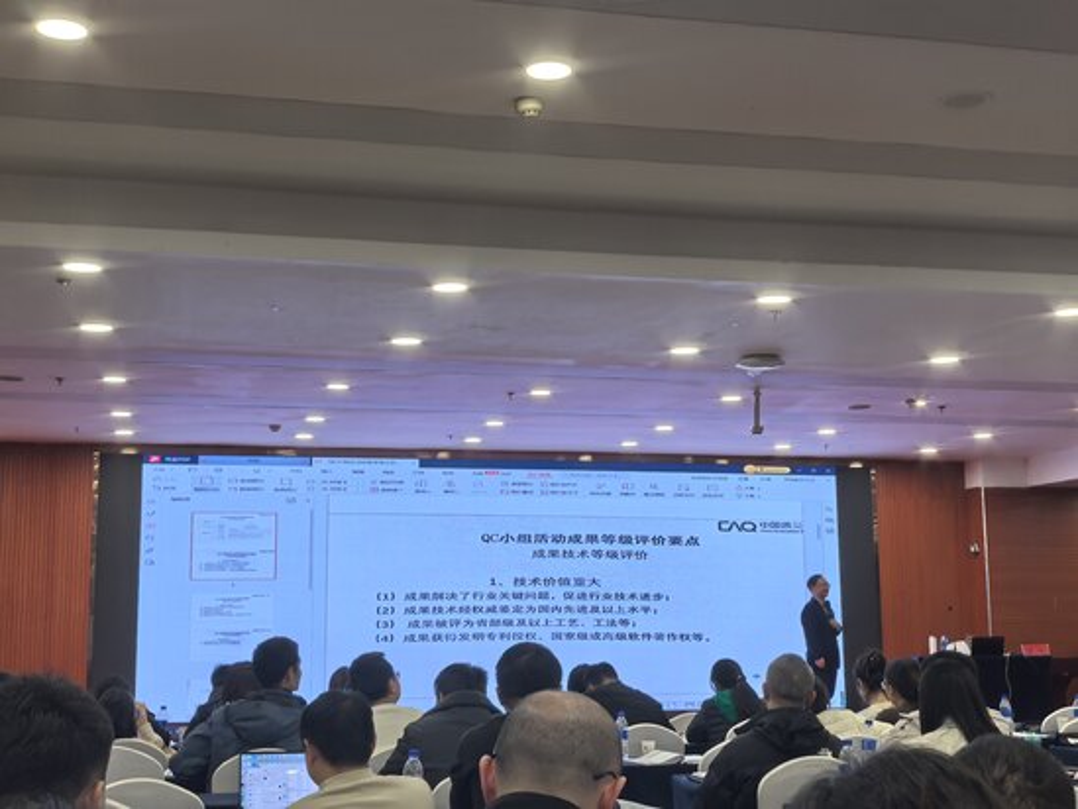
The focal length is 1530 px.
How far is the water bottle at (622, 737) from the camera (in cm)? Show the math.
Opposite edges: (620, 711), (627, 756)
Actual span ≈ 22.9 cm
Apparent span = √((627 - 620)² + (756 - 711)²) = 46 px
Distance = focal length · actual span / apparent span = 1530 · 22.9 / 46 = 761.7 cm
